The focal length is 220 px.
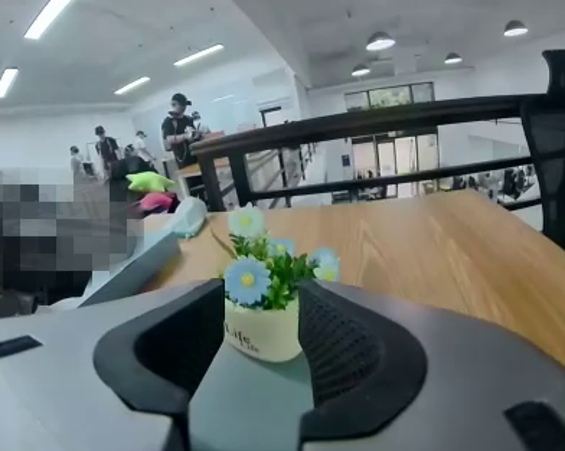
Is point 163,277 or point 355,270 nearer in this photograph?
point 355,270

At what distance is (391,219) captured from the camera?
514 millimetres

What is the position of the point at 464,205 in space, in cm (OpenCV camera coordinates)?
(47.0, -2.8, 48.0)

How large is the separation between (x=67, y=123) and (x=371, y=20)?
7990 millimetres

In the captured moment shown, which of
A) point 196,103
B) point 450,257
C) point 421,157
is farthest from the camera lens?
point 421,157

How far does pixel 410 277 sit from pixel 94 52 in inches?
239.53

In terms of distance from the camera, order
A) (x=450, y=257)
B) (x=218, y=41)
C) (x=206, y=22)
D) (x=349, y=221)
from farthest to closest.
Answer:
(x=218, y=41)
(x=206, y=22)
(x=349, y=221)
(x=450, y=257)

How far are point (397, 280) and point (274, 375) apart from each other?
233 millimetres

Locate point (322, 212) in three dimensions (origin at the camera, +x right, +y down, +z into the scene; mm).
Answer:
(115, -36, 635)

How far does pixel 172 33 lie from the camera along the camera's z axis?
315.4 centimetres

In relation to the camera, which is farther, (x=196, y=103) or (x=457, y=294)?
(x=196, y=103)

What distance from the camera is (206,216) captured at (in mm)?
749

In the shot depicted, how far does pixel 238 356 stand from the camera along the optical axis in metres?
0.27

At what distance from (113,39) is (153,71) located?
6.286 feet

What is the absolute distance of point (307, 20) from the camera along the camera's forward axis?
3377 millimetres

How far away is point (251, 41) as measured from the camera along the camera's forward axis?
3.82m

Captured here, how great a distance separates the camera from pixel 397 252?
0.40 metres

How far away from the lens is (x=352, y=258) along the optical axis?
42.2cm

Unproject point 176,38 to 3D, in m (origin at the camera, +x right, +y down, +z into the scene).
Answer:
(-2.381, -4.070, 3.373)

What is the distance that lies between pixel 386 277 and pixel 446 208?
303 millimetres

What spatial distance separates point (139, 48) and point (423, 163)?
9.41 meters

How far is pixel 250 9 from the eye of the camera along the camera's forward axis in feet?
4.41

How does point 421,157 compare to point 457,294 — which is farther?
point 421,157
